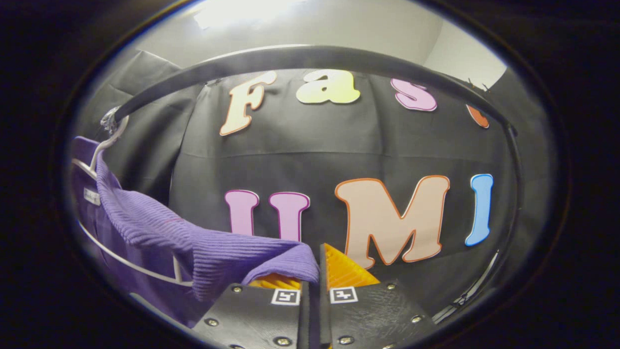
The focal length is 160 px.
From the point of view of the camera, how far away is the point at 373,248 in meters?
0.364

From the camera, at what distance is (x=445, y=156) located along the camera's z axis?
385mm

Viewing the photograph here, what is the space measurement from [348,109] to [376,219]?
1.355 ft

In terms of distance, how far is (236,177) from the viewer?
0.511m

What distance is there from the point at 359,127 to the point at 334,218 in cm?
32.4

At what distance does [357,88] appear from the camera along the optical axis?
1.737 ft

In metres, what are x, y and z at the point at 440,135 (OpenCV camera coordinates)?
(0.468, -0.164, 0.415)

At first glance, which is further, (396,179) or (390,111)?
(390,111)

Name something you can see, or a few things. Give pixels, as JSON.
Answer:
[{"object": "white hanger", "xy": [103, 144]}, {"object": "rail", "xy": [300, 56]}, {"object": "purple garment", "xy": [201, 239]}]

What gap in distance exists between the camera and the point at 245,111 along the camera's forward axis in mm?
590

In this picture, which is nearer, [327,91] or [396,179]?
[396,179]

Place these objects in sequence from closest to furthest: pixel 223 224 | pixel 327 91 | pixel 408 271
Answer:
pixel 408 271 < pixel 223 224 < pixel 327 91

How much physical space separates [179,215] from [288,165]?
523 millimetres

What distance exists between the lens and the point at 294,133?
0.501 m

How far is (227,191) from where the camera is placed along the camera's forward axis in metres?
0.508

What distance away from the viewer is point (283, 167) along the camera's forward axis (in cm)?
47.4

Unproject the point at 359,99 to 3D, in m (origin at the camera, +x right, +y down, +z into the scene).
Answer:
(0.180, -0.318, 0.511)

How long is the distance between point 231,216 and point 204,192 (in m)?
0.161
